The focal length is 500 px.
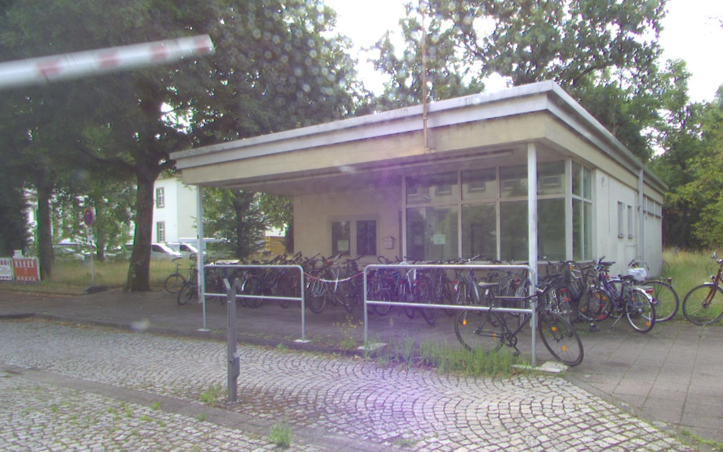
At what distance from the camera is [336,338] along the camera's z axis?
7975mm

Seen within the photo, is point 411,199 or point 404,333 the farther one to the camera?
point 411,199

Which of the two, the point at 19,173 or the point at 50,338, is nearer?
the point at 50,338

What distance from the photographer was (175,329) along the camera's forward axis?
9.61 metres

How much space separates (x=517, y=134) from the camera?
8202 mm

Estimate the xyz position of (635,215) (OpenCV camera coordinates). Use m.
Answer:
(8.66, -0.33, 15.46)

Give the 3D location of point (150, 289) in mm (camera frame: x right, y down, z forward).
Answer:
(-7080, 2089, 17455)

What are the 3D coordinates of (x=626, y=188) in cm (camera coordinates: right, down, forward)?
(767, -106, 1422)

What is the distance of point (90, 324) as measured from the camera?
11.3 metres

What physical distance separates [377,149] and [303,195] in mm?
6961

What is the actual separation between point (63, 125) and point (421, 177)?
31.9 feet

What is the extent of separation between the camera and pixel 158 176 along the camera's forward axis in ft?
58.7

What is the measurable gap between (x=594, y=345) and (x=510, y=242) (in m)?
7.78

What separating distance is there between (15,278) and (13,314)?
13843 mm

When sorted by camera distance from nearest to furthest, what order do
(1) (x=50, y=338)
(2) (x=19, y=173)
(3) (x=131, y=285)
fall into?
1. (1) (x=50, y=338)
2. (3) (x=131, y=285)
3. (2) (x=19, y=173)

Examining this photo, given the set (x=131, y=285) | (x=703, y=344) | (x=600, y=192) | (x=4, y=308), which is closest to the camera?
(x=703, y=344)

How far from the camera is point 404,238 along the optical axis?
14.4 metres

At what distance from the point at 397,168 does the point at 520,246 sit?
235 inches

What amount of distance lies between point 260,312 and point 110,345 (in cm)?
316

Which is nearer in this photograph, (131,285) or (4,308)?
(4,308)

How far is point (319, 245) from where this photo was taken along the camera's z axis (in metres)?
16.1

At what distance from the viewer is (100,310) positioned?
41.3 ft

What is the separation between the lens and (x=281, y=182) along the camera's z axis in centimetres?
1233
